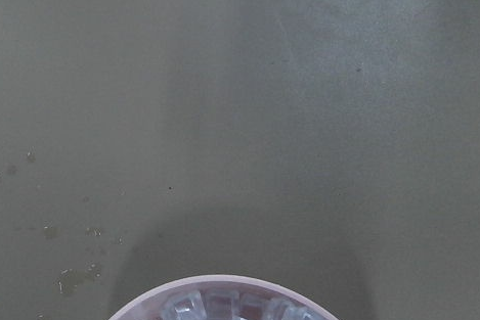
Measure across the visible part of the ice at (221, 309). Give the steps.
Actual span ≈ 2.1 cm
Edge pixels: (206, 309), (237, 309)
Apparent span = 237 − 206 = 31 px
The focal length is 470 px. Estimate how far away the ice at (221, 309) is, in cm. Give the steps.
Distance from the camera = focal length × actual span / apparent span = 470 × 2.1 / 31 = 31.8 cm
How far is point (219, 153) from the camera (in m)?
0.381
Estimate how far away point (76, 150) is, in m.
0.409
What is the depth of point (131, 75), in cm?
40.7
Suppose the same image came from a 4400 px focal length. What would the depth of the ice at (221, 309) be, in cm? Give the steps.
Distance from the camera = focal length × actual span / apparent span = 4400 × 2.1 / 31 = 298.1 cm
